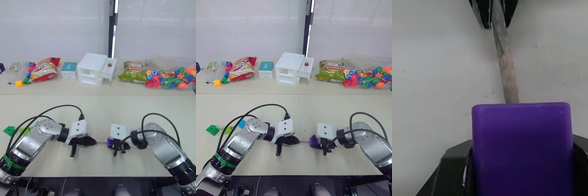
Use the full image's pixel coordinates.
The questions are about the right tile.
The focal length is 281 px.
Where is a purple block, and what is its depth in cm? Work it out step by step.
Location: (522, 151)
Endpoints: (473, 155), (573, 152)
Apparent size = √((573 - 473)² + (155 - 152)²) = 100 px
Real size ≈ 2.8 cm
Distance from the camera = focal length × real size / apparent size = 281 × 2.8 / 100 = 7.9 cm
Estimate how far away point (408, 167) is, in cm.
10.3
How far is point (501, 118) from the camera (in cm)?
8.1
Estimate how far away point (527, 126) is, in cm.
8.0
